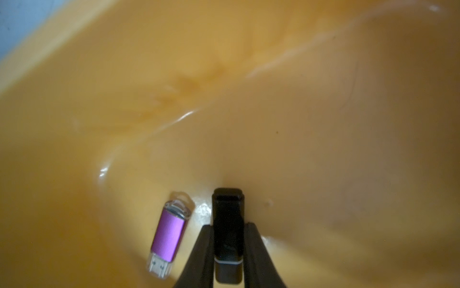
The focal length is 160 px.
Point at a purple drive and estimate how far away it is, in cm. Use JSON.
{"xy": [176, 213], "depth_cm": 10.0}
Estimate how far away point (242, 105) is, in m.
0.089
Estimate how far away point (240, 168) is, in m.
0.095
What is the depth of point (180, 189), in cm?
10.3
